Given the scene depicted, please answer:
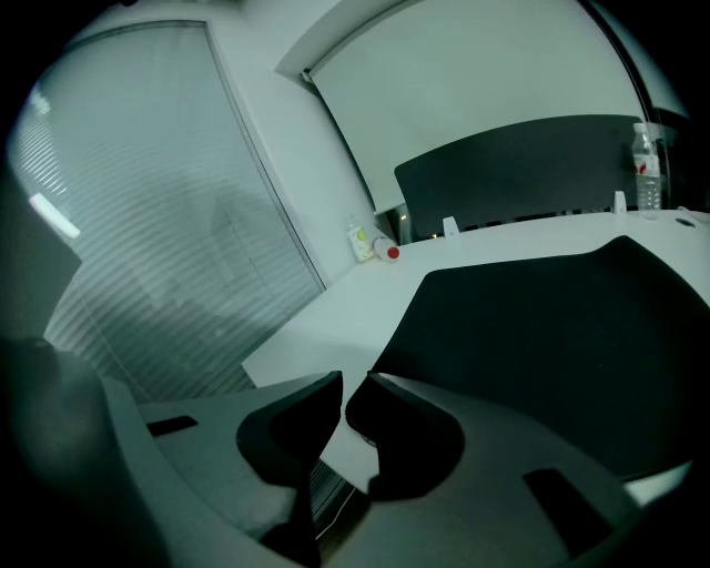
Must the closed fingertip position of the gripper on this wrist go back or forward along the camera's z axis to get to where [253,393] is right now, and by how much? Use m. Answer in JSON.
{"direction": "back", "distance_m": 0.037}

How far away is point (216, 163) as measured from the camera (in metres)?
0.317

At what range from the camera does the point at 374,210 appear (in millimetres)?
802

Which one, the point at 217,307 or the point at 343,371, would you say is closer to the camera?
the point at 343,371

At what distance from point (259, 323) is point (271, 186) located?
0.399m

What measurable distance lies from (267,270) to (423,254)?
0.422 meters

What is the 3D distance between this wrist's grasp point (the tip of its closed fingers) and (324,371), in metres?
0.126

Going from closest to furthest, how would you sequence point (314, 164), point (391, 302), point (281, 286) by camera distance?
point (391, 302) < point (281, 286) < point (314, 164)

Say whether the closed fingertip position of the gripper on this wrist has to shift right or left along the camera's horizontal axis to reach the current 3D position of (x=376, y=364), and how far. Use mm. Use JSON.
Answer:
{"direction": "right", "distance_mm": 32}

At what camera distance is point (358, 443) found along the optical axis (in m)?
0.112

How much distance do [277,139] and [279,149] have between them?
0.149ft

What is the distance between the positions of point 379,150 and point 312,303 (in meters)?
0.645

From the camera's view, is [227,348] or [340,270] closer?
[227,348]

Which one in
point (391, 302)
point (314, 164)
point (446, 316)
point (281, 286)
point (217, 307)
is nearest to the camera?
point (446, 316)

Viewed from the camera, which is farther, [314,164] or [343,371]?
[314,164]

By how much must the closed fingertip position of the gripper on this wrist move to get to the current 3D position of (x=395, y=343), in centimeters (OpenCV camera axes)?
(5.7, 1.5, 8.9)

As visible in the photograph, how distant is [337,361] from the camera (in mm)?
219

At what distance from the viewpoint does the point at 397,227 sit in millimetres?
1008

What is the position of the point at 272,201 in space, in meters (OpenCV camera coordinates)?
(-0.245, -0.256, 0.440)

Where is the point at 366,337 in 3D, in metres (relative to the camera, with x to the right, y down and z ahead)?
(0.017, 0.073, 0.237)

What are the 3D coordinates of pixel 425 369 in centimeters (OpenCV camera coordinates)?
(6.8, 8.0, 14.6)

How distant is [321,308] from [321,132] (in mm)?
729

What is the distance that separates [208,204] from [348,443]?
0.533m

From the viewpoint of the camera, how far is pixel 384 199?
26.81 inches

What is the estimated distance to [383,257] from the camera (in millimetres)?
503

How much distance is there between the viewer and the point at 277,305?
0.440 meters

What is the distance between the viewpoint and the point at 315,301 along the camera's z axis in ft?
1.551
